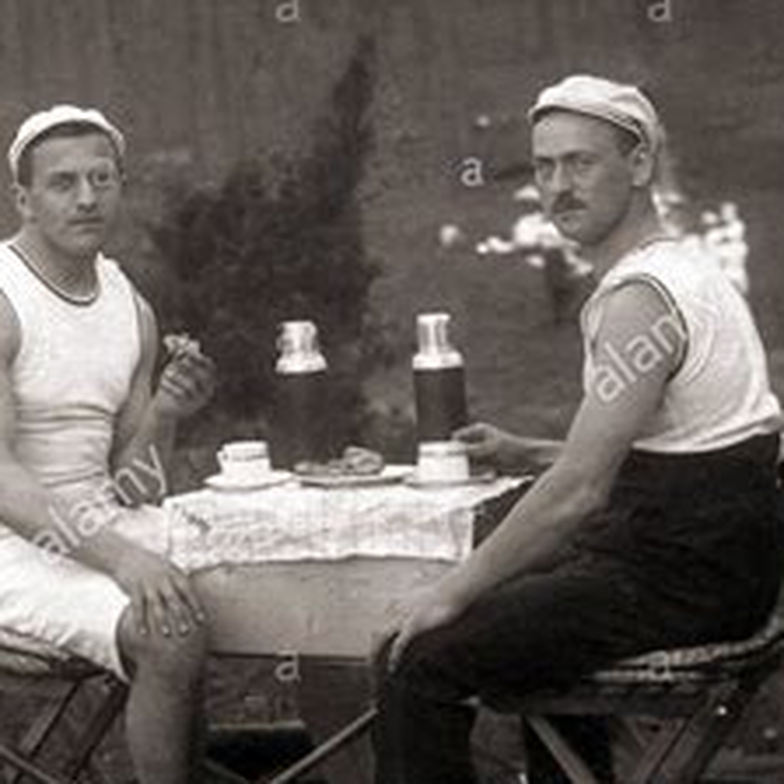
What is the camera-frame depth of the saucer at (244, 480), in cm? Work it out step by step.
Edge pixels: (206, 484), (292, 480)
Physical size across the view: about 17.5 cm
Apparent size = sqrt((292 - 206)^2 + (484 - 480)^2) = 86 px
Focal length: about 2120 px
Depth = focal length * physical size / apparent size = 2120 * 17.5 / 86 = 431.4 cm
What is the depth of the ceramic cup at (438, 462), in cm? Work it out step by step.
Edge pixels: (414, 468), (470, 468)
Physical size across the view: about 11.1 cm
Apparent size = 470 - 414 = 56 px
Depth = focal length * physical size / apparent size = 2120 * 11.1 / 56 = 420.2 cm
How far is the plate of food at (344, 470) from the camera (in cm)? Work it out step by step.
Edge pixels: (294, 470), (408, 467)
Physical size across the view: about 23.5 cm
Apparent size = sqrt((408 - 294)^2 + (470 - 467)^2) = 114 px
Depth = focal length * physical size / apparent size = 2120 * 23.5 / 114 = 437.0 cm
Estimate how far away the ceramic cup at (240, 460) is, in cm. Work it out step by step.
Edge pixels: (218, 463), (270, 463)
Physical size across the view: about 10.8 cm
Apparent size = 270 - 218 = 52 px
Depth = focal length * physical size / apparent size = 2120 * 10.8 / 52 = 440.3 cm
